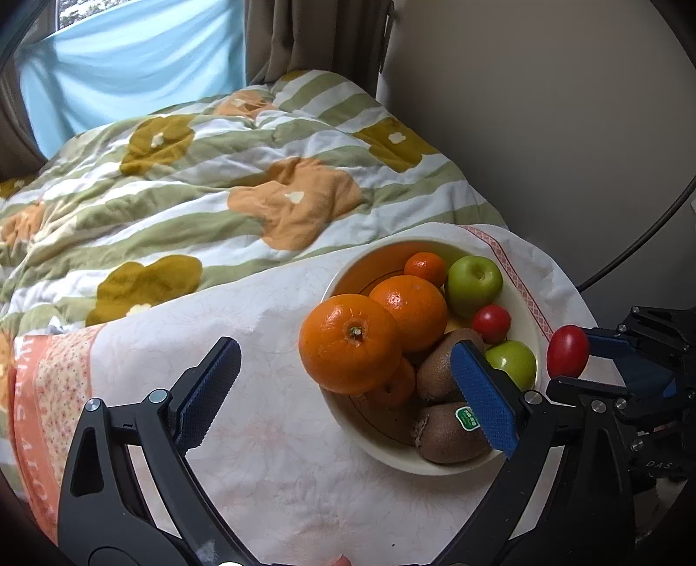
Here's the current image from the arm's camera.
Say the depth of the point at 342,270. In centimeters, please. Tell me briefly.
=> The range from the camera to the point at 342,270 is 20 cm.
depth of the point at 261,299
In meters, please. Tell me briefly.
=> Seen from the camera, the point at 261,299 lies at a depth of 0.22 m.
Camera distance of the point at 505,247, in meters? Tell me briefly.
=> The point at 505,247 is at a depth of 0.29 m.
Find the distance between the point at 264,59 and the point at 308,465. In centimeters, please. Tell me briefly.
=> Measured in 3D, the distance from the point at 264,59 to the point at 308,465 is 118 cm.
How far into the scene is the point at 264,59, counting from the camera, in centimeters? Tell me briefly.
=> In this image, the depth of the point at 264,59 is roughly 78 cm.
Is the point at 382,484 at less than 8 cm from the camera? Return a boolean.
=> false
